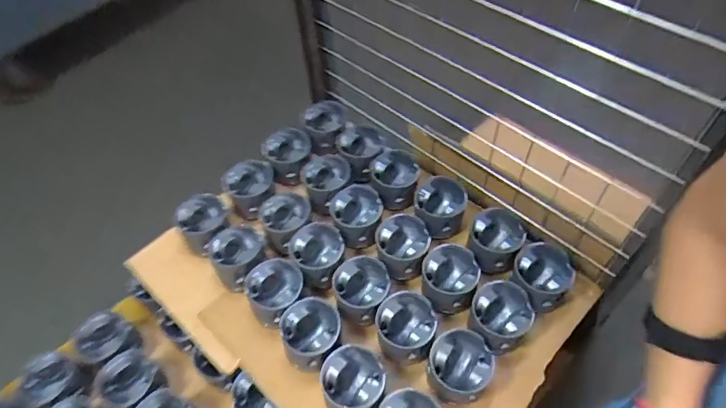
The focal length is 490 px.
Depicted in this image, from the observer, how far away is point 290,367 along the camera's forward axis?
0.76 meters

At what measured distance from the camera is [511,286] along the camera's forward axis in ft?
2.51

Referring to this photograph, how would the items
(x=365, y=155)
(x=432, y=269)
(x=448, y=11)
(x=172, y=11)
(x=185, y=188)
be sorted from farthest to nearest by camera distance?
(x=185, y=188)
(x=172, y=11)
(x=365, y=155)
(x=432, y=269)
(x=448, y=11)

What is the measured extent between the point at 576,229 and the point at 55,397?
0.89 metres

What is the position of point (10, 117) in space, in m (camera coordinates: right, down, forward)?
(-1.385, -0.342, 1.933)

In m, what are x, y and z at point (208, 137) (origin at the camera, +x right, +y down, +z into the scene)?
(-0.670, -0.286, 2.130)

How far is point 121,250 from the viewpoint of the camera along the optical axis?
2278 mm

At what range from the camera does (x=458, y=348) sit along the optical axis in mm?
727

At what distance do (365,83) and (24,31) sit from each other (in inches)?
58.38

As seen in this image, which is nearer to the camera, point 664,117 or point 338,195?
point 664,117

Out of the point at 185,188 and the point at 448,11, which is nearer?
the point at 448,11

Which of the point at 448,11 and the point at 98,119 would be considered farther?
the point at 98,119

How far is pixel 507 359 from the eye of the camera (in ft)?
2.49

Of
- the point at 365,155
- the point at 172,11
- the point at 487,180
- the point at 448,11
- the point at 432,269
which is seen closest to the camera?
the point at 448,11

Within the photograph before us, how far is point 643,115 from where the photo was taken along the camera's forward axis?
591 millimetres

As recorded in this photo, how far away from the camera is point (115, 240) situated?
7.406 feet

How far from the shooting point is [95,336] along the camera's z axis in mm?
859

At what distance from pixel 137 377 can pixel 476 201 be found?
2.205 feet

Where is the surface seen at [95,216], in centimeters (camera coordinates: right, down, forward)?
(-119.6, 5.8, 219.6)

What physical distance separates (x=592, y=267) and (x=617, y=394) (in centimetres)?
56.5

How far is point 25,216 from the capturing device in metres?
2.10

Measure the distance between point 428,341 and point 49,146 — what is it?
1.95 m

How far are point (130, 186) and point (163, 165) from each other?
0.17 metres
